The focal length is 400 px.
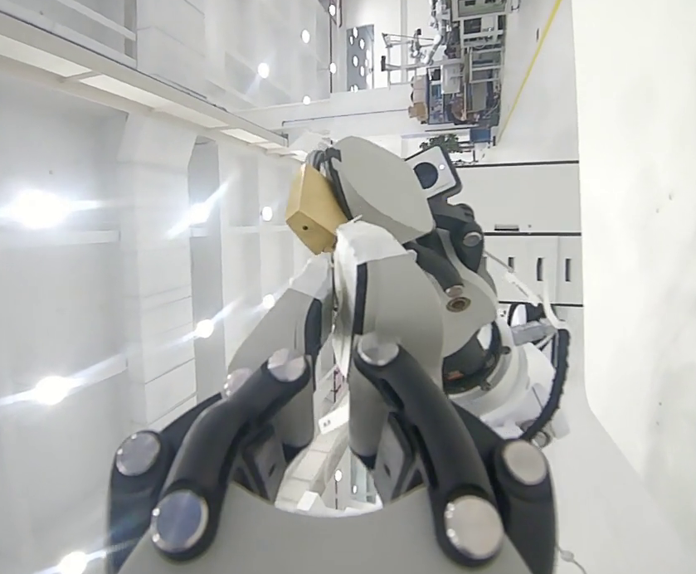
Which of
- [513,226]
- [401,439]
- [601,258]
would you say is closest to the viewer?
[401,439]

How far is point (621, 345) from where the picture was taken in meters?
0.43

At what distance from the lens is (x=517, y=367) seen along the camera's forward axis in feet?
0.89

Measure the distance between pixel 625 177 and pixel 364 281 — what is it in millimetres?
409

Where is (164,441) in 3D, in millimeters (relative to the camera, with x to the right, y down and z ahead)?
(-35, 29, 74)

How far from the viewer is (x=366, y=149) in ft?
0.57

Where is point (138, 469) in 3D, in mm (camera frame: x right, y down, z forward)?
(-36, 32, 68)

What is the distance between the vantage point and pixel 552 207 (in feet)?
5.75

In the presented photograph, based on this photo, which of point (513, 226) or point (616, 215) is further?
point (513, 226)

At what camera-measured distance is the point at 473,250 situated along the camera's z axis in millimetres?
197

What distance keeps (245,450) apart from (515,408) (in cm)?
24.2

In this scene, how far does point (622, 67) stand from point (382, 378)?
1.464 ft

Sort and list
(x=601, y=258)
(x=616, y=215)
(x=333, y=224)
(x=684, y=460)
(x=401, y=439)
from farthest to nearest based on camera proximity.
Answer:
(x=601, y=258) > (x=616, y=215) > (x=684, y=460) > (x=333, y=224) > (x=401, y=439)

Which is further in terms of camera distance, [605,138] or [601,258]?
[601,258]

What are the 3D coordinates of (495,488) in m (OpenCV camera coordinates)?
(0.025, 0.034, 0.073)

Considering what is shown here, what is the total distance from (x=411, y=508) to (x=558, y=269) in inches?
75.85

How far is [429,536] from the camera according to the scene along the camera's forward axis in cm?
6.3

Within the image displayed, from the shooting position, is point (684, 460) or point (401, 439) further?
point (684, 460)

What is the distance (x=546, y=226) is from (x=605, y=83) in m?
1.46

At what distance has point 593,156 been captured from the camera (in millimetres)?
469

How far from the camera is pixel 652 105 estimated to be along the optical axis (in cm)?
32.5

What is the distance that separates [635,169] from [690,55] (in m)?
0.12

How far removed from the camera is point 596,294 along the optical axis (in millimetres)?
500
